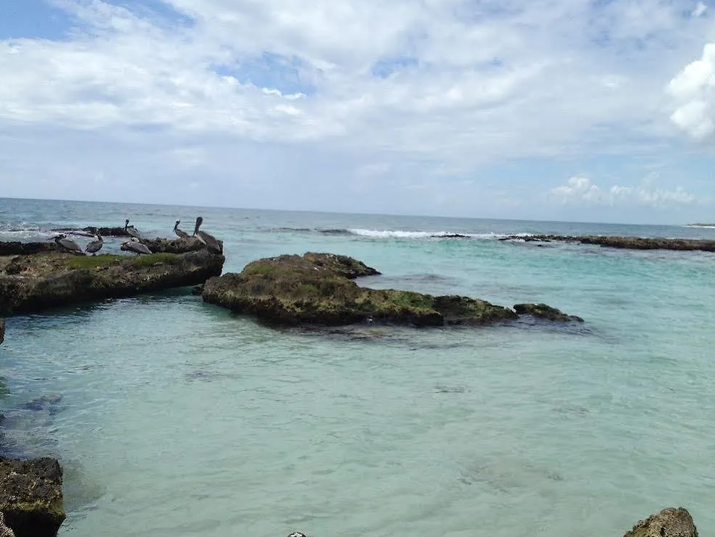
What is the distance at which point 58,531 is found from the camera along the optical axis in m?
3.56

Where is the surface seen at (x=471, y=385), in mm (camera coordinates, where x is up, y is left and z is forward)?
(-1346, -1316, 6725)

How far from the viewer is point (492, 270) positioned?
72.8 feet

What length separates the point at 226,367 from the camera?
715 centimetres

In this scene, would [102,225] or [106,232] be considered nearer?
[106,232]

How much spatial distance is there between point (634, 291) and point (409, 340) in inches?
415

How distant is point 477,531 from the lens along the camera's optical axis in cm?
378

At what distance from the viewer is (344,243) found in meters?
38.1

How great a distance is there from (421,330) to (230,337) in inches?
123

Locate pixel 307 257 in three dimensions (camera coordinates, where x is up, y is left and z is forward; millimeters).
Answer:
(330, 1533, 17676)

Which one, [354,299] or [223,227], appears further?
[223,227]

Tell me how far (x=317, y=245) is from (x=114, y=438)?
30613mm

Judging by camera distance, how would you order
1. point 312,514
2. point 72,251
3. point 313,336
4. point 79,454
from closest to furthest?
1. point 312,514
2. point 79,454
3. point 313,336
4. point 72,251

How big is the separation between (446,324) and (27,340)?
21.3ft

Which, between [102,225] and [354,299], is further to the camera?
[102,225]

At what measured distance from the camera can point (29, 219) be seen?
48.3m

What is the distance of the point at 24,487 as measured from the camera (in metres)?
3.40

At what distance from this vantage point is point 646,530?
3204 mm

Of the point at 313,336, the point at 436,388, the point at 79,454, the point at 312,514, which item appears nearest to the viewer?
the point at 312,514

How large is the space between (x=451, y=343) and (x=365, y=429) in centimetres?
385

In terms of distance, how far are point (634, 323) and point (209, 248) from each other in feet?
30.8

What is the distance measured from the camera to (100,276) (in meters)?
11.3

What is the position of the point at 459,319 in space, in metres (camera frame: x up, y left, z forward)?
(-0.92, -1.82, 10.40)
